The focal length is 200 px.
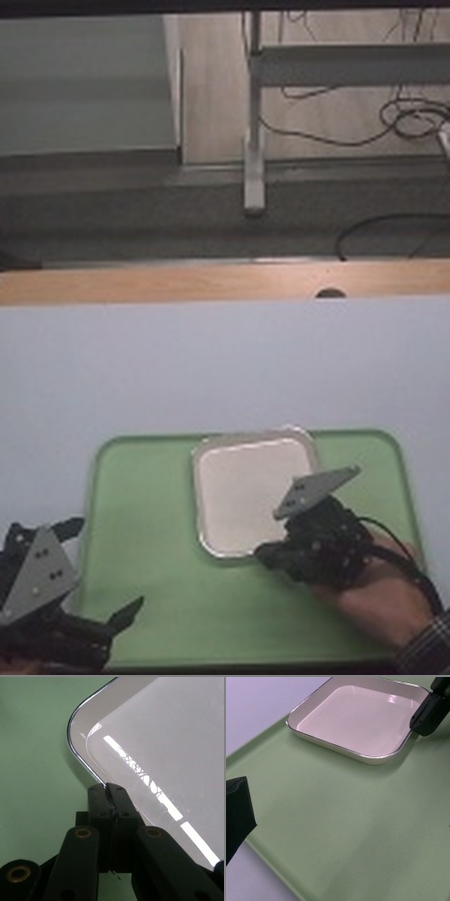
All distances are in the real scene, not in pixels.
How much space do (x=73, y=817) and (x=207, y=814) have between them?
0.075 meters

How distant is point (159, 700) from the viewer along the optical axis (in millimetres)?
147

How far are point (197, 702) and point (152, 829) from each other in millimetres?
107

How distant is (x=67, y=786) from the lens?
0.130 metres

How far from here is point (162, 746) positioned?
13.3 centimetres

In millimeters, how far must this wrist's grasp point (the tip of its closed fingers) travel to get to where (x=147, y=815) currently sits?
26

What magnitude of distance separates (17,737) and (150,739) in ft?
0.325

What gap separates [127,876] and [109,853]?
37 mm

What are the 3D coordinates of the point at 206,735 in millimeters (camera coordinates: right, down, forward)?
(58, -33, 133)

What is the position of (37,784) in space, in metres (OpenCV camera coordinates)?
(-0.050, -0.003, 0.132)

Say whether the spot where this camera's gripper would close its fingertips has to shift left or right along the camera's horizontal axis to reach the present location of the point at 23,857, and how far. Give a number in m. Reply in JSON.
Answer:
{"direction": "left", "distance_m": 0.048}

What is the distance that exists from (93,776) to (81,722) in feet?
0.147

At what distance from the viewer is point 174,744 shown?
0.437ft

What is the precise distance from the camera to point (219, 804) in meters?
0.118

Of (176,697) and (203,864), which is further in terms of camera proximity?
(176,697)

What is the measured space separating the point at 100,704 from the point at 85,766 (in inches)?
1.83

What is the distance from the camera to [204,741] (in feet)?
0.433

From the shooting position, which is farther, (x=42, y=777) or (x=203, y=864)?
(x=42, y=777)

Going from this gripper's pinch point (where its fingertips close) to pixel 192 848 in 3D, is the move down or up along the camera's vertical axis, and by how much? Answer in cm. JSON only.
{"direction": "down", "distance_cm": 2.2}

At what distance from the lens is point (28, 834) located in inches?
4.75

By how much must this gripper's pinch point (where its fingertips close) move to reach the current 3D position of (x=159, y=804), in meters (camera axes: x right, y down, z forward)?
(0.032, 0.000, 0.008)

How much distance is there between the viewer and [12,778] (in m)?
0.136

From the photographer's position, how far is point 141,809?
4.73 inches

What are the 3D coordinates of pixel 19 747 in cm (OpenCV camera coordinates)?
(-7.0, -3.1, 14.5)

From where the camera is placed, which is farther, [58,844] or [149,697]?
[149,697]
